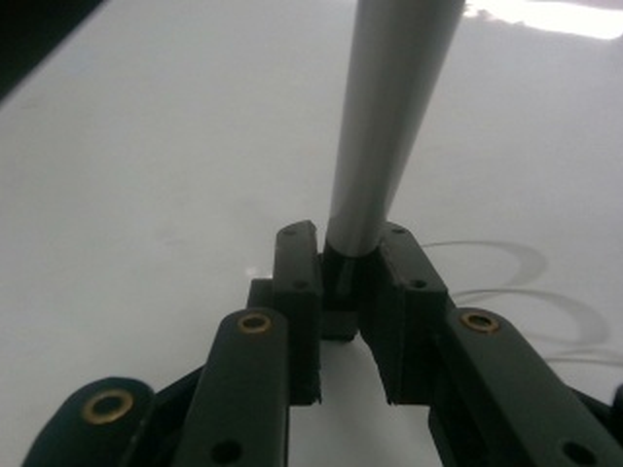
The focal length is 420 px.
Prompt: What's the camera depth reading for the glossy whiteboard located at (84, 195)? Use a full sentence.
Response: The distance from the camera to the glossy whiteboard located at (84, 195) is 16.7 centimetres.

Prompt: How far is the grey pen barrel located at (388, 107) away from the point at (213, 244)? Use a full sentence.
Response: The actual distance between the grey pen barrel located at (388, 107) and the point at (213, 244) is close to 9.6 centimetres.

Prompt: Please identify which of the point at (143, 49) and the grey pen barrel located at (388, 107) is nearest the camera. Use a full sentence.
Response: Between the point at (143, 49) and the grey pen barrel located at (388, 107), the one more in the foreground is the grey pen barrel located at (388, 107).

